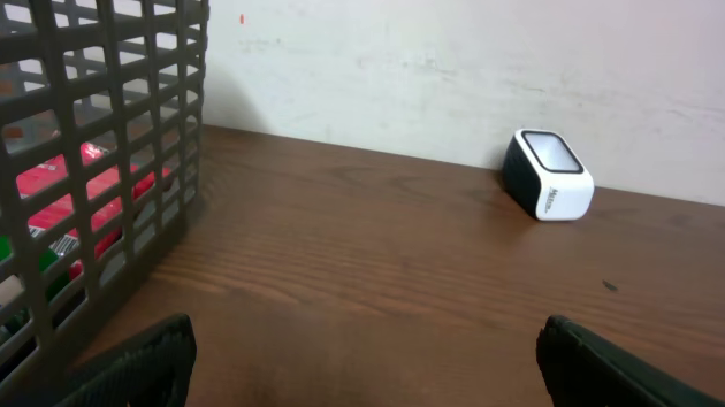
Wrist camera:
Let me know the depth of the spot at (208,313).
A. 46.0 cm B. 29.2 cm
-> B
what is distance of the spot at (460,219) to the camera
A. 46.4 cm B. 89.8 cm
-> A
Which is closest to the camera between the scanner located at (548,176) and the tabletop located at (396,284)?
A. the tabletop B. the scanner
-> A
the depth at the spot at (421,319)?
A. 31.9 cm B. 59.0 cm
-> A
I'd like to know the distance between the scanner located at (548,176) and the spot at (460,219).
A. 2.9 cm B. 5.9 cm C. 12.2 cm
-> C
Would the spot at (170,199) be more than 25 cm from the camera in this shot?
A. No B. Yes
-> B
Depth of the spot at (359,345) from the viewer?
A. 28.8 cm B. 43.0 cm
-> A
In this picture, how far from the camera is the spot at (195,325)?
A. 17.0 cm B. 28.1 cm
-> B
